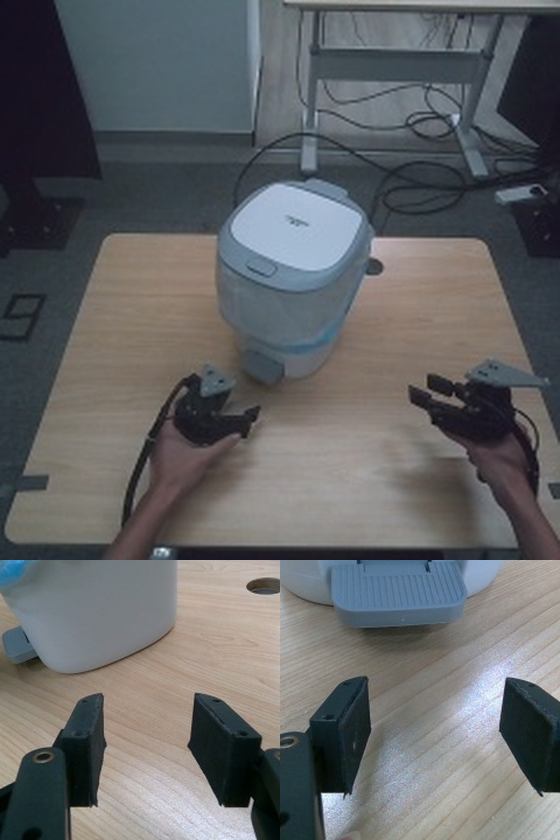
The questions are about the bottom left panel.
In this picture, how far from the camera is the bin located at (102, 612)? Tell me briefly.
It's roughly 23.7 cm from the lens.

Where along the depth axis is the surface at (247, 699), counting from the camera? Tell me briefly.
I'd estimate 22.3 cm.

Say whether the surface at (71, 754) is located less than 20 cm from the camera that shot this. True or false?
true

distance the surface at (71, 754) and the bin located at (102, 612)
Tell me briefly.
Looks like 19.1 cm.

Which is further into the scene, the surface at (196, 611) or the surface at (89, 665)? Tell me briefly.
The surface at (196, 611) sits farther back.

Is the surface at (112, 713) or the surface at (91, 670) the nearer one? Tell me briefly.
The surface at (112, 713), it seems.

How far into the scene is the surface at (246, 580), counting from the camera? Tell me briefly.
Depth: 37.0 cm.

